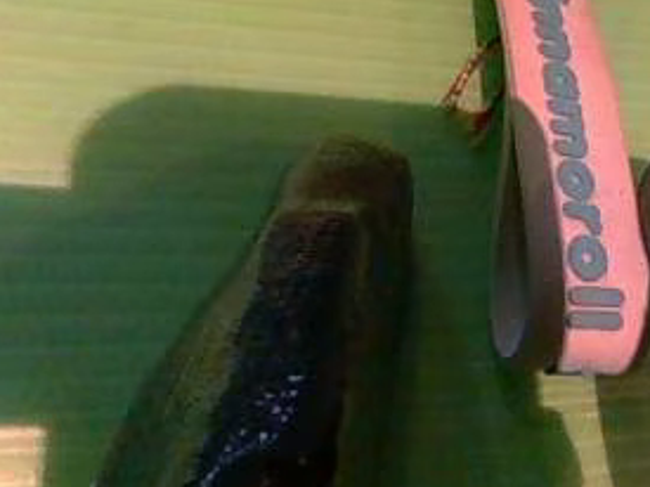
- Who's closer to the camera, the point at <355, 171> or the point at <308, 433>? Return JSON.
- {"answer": "point at <308, 433>"}
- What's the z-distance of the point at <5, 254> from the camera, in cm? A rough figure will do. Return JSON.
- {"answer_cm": 11}
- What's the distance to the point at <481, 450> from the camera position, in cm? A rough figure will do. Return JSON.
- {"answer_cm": 11}
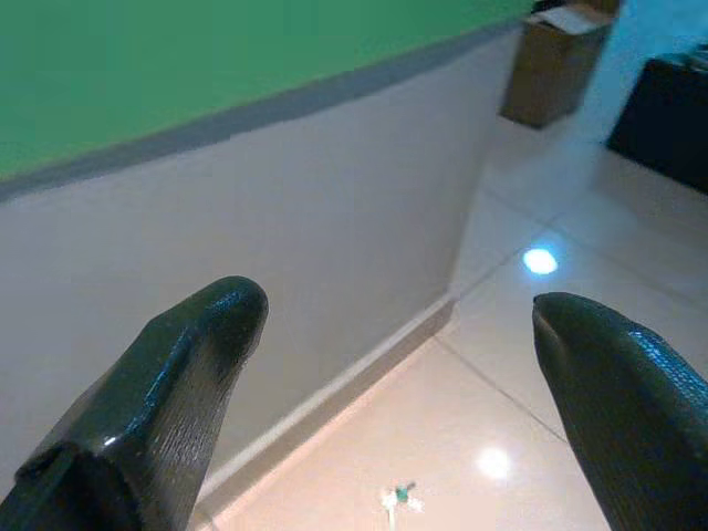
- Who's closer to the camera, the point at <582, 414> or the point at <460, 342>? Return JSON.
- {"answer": "point at <582, 414>"}
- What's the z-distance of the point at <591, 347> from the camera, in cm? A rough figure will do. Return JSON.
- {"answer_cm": 8}
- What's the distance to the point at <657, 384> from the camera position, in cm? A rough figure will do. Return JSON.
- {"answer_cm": 7}
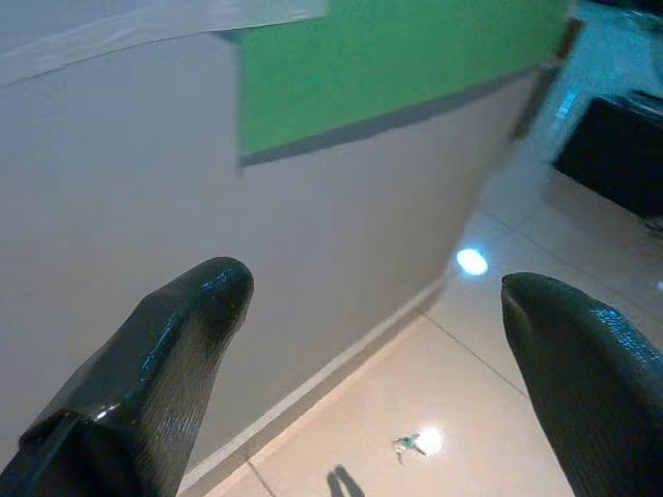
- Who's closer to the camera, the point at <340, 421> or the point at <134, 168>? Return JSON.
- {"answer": "point at <134, 168>"}
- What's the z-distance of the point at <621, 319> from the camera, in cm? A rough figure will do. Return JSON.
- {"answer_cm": 7}
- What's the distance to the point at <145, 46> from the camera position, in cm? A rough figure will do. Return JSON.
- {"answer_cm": 25}
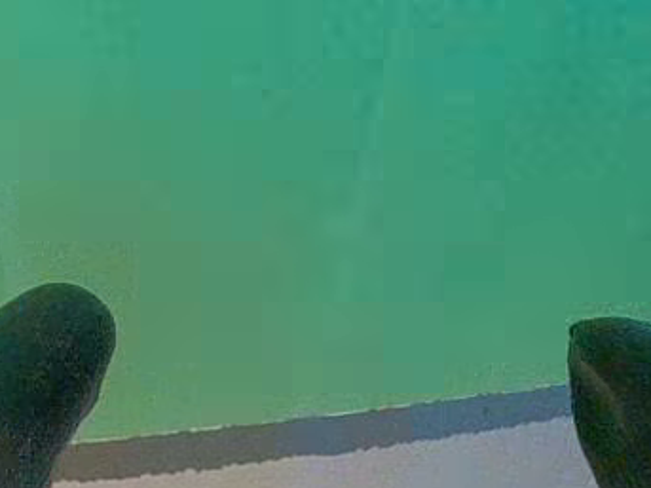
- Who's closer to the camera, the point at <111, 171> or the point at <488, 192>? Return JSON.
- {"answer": "point at <111, 171>"}
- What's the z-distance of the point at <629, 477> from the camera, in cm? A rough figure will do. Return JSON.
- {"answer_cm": 9}
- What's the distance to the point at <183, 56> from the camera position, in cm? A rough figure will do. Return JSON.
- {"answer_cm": 15}
